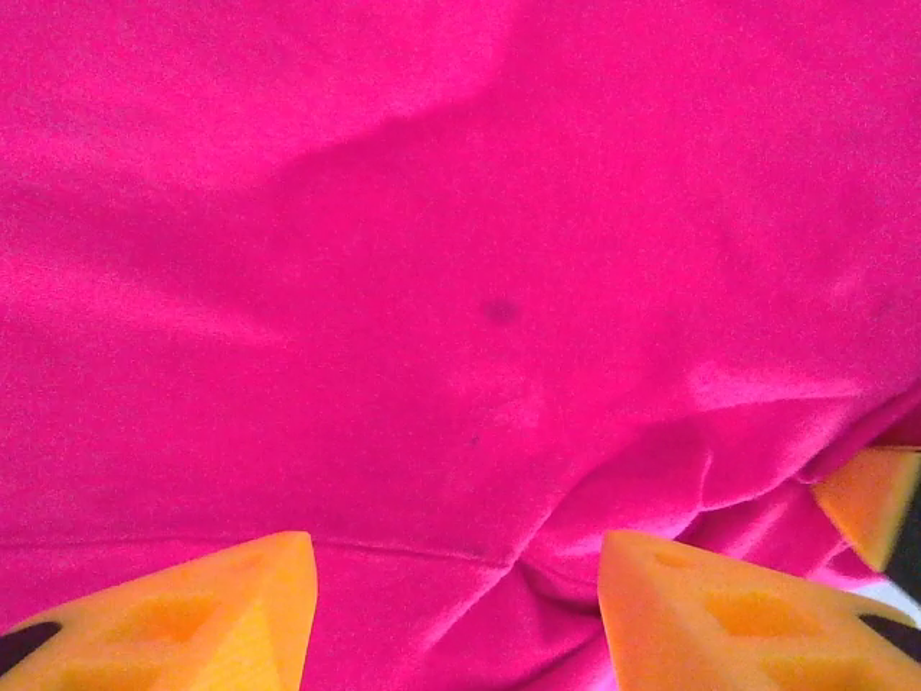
Q: What's the approach distance from the fingertips to the red cloth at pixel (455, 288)? In cm, please. A rough figure will do.
A: 7
Q: Vertical misalignment, gripper frame, to the red cloth: how much and which way? In cm, please. A rough figure will do. Positive means up.
A: +2
